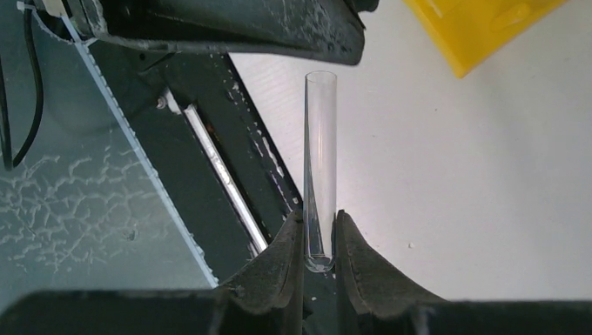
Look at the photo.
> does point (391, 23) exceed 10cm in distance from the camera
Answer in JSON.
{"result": true}
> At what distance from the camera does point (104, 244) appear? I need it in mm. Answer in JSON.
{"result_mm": 414}
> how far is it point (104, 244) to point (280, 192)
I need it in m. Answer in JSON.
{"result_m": 0.213}
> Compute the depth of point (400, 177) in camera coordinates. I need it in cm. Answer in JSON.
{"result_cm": 30.8}
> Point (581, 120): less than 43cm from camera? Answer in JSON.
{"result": true}
